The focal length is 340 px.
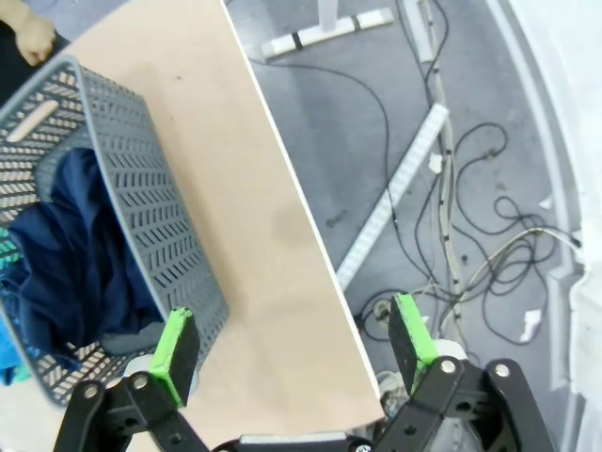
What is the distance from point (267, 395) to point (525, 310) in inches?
51.89

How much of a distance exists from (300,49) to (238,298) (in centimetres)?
108.6

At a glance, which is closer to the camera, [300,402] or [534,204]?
[300,402]

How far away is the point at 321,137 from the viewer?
1.190 metres

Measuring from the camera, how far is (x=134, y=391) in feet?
0.280

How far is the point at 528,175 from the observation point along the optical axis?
3.716 ft

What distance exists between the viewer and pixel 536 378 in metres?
1.277

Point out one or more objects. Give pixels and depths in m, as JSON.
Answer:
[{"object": "strip", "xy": [404, 173], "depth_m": 1.168}]

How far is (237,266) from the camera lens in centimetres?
35.2

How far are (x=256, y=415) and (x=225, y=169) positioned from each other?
11.57 inches

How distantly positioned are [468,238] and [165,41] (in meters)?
1.209

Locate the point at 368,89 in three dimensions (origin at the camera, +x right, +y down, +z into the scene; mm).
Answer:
(243, -524, 1146)

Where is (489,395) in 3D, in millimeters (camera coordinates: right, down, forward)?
(55, 47, 83)

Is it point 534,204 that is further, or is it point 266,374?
point 534,204

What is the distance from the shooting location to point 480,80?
1092 mm

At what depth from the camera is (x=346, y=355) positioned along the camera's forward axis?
1.179ft

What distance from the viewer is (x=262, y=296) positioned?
35.5 cm

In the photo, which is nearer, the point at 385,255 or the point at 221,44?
the point at 221,44
